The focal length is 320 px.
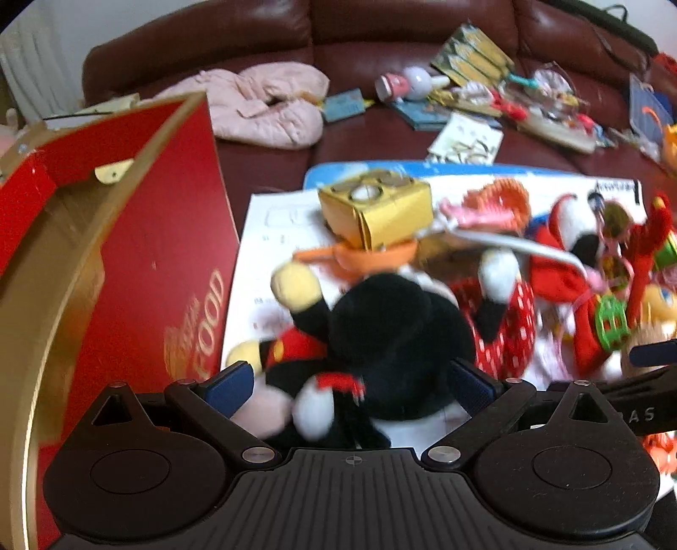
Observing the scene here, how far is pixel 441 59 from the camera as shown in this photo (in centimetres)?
76.3

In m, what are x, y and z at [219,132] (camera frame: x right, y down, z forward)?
(-0.317, -0.374, 0.648)

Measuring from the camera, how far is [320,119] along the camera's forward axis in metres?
0.653

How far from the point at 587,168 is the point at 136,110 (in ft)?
3.099

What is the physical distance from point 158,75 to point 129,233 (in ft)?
3.829

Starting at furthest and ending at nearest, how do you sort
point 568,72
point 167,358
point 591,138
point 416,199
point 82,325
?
1. point 568,72
2. point 591,138
3. point 416,199
4. point 167,358
5. point 82,325

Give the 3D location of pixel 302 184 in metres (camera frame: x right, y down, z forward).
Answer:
(-0.090, -0.191, 0.558)

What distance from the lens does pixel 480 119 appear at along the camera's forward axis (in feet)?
2.219

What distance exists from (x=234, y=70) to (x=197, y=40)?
9.42 inches

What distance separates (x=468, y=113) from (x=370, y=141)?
0.975 ft

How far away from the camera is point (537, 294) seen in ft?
0.859

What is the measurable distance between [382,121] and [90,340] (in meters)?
0.810

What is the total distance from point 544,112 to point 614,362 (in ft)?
2.614

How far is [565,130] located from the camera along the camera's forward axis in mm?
624

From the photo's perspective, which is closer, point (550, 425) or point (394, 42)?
point (550, 425)

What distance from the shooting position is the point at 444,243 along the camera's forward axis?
345mm

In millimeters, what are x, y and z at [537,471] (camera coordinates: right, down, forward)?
(38, 38, 49)

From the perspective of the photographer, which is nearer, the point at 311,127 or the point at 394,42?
the point at 311,127

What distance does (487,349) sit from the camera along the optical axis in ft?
0.719

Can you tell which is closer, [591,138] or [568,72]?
[591,138]

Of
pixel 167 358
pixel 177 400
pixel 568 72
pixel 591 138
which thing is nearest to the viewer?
pixel 177 400

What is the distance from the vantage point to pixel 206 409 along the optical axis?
3.10 inches

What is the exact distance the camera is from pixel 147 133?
260 millimetres
